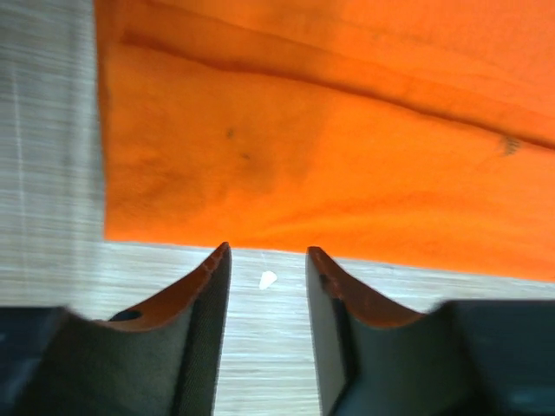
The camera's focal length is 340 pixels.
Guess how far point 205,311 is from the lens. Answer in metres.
Roughly 0.079 metres
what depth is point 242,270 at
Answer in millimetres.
Roughly 210 millimetres
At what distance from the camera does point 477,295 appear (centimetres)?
Roughly 26.3 centimetres
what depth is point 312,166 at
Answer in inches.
Roughly 6.6 inches
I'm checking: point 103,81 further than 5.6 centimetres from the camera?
Yes
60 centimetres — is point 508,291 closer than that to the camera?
Yes
